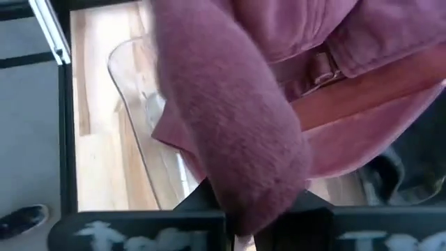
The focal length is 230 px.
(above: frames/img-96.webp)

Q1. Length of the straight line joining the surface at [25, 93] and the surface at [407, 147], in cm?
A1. 53.7 centimetres

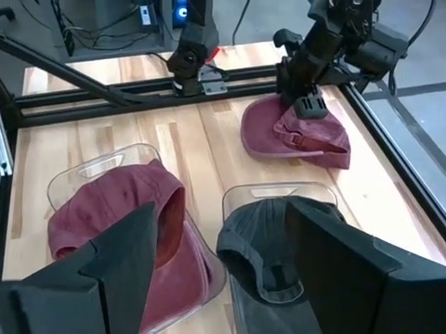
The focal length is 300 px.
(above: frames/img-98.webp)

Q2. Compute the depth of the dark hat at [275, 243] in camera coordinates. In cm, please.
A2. 45.8 centimetres

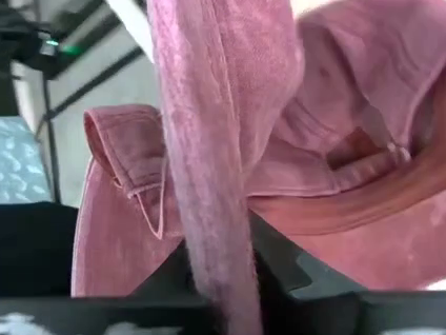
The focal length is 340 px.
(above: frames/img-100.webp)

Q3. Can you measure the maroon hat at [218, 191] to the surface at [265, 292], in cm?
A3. 2.2 centimetres

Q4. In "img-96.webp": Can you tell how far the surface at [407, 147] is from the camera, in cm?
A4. 27.3 centimetres

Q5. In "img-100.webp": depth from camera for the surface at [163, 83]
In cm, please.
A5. 7.3 centimetres

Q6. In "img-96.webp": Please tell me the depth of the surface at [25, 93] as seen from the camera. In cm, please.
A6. 34.3 centimetres

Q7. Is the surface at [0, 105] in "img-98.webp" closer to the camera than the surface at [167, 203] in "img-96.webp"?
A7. no

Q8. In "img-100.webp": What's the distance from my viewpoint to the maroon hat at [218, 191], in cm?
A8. 7.0 centimetres

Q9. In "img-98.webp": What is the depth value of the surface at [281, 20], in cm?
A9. 230.1 centimetres

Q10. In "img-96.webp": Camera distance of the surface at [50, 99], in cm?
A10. 34.3 centimetres

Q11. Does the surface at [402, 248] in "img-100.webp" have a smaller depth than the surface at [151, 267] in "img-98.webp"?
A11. no

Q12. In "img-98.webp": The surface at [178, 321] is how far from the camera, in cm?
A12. 43.5 centimetres

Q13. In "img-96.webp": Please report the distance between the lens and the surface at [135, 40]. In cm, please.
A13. 38.7 centimetres

